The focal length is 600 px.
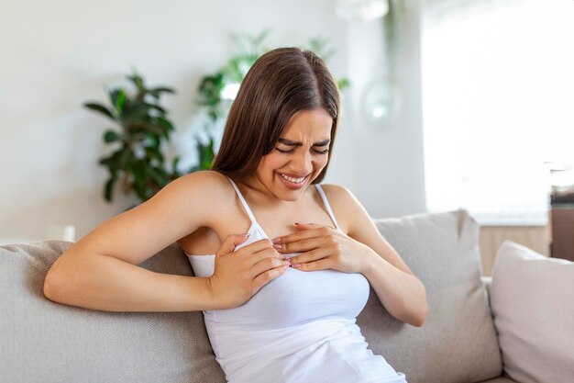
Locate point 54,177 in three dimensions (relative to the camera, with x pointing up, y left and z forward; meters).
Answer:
(0.09, 1.48, 3.80)

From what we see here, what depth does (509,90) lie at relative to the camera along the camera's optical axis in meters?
4.04

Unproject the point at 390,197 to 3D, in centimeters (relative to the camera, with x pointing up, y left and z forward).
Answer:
(-5, -88, 509)

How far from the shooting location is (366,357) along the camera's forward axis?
51.4 inches

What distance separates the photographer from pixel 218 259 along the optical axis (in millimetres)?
1287

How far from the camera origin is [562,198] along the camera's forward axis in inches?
105

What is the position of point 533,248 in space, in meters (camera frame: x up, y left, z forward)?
(-0.37, -1.62, 3.92)

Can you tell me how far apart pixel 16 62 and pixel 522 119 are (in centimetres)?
325

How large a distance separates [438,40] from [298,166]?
361 cm

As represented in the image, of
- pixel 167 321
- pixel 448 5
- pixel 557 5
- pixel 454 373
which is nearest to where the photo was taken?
pixel 167 321

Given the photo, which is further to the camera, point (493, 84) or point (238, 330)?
point (493, 84)

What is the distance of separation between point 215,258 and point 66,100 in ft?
9.58

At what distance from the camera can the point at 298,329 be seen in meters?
1.29

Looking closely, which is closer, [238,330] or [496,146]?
[238,330]

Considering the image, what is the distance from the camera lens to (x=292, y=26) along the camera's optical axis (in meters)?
5.04

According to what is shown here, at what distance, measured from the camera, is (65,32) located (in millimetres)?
3842

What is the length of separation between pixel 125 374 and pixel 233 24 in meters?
3.83

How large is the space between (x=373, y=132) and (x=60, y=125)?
2611mm

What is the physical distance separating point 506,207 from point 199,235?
3.22 meters

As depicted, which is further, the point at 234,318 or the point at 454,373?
the point at 454,373

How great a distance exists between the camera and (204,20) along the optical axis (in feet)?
14.7

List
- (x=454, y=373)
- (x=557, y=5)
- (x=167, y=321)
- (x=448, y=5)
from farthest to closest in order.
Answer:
1. (x=448, y=5)
2. (x=557, y=5)
3. (x=454, y=373)
4. (x=167, y=321)

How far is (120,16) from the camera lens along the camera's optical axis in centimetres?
407
